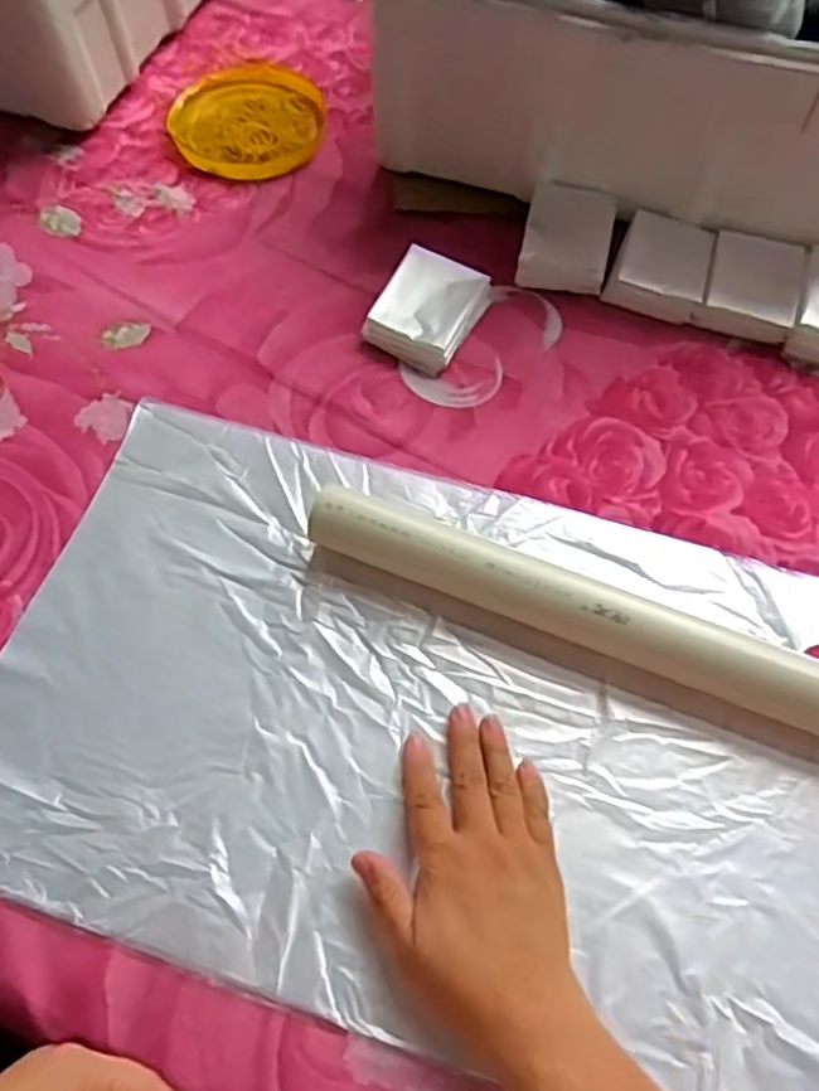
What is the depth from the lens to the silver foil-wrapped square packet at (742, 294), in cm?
57.3
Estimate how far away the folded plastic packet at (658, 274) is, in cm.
58.4
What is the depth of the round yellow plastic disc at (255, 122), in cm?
67.5
